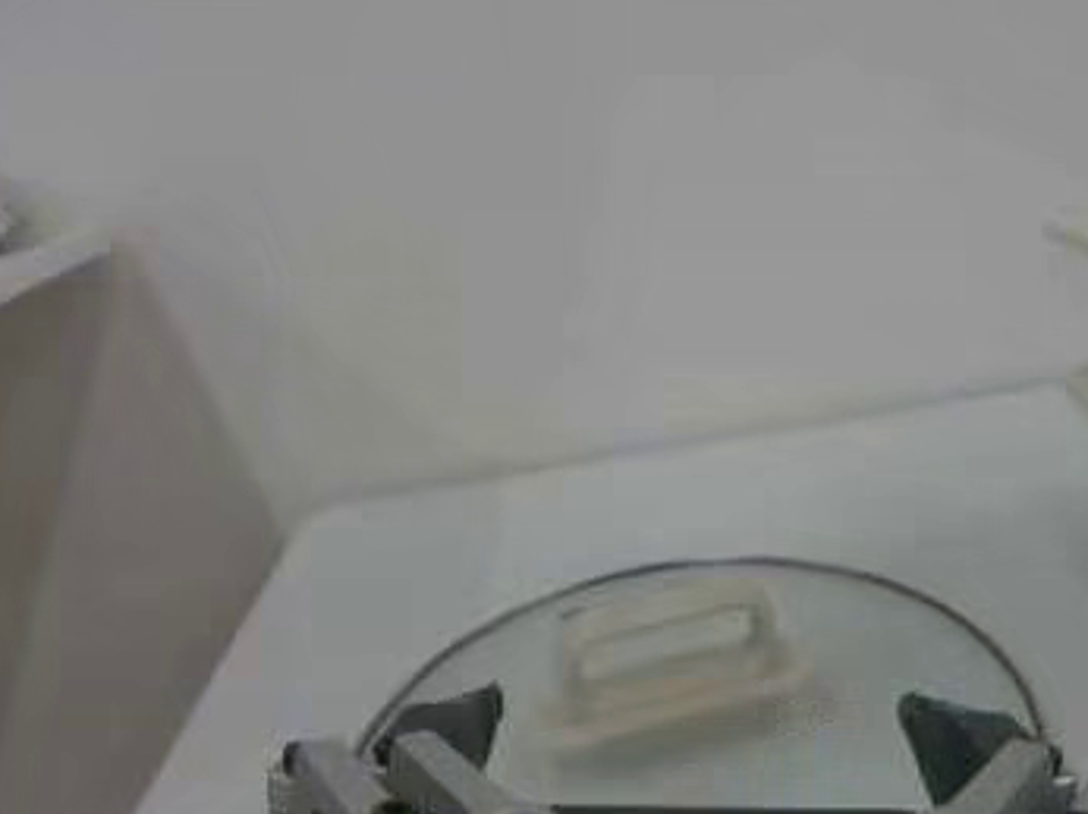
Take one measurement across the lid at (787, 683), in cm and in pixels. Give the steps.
Real size ≈ 27.2 cm
Opposite edges: (410, 683), (1023, 683)
Size in the image = 1023 − 410 = 613 px
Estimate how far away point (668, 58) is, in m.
0.595
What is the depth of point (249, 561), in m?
0.714
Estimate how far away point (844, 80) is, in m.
0.605
